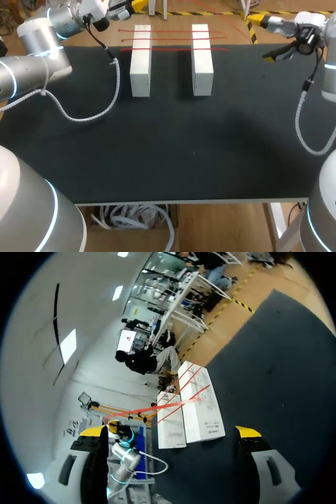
Input: Point (148,292) vs the blocks at (199,404): how much deeper into the scene is the first? Reply in plain English.
Output: The gap is 3.76 m.
Input: Is point (215,293) farther from the camera than point (143,305), or is it the other way around? Reply in plain English.
Output: Point (143,305) is the farther one.
Input: how far away is point (247,357) from the camera in this shot
Reply in plain English.
Output: I'd estimate 0.28 m.
Input: Give the depth of point (130,333) relative to the camera. Reply in plain English.
Output: It's roughly 2.19 m from the lens.
Input: In this photo, does point (215,370) lie less than 0.77 m from the point the shot was taken from? Return a boolean.
Output: True
Input: Please compute the straight-line distance between point (143,305) and the blocks at (199,404). Reply in plain English.
Output: 5.90 m or so.
Input: Tell me the distance from the viewpoint to point (172,354). Reply in plain English.
Output: Approximately 2.05 m.
